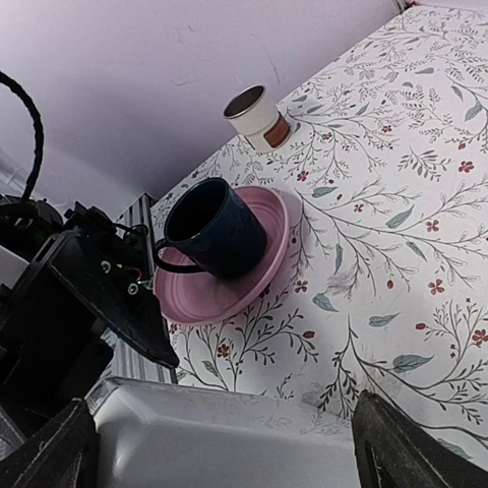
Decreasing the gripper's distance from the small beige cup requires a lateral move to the right.
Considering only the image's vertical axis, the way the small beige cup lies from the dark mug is up.
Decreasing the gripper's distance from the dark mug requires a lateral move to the left.
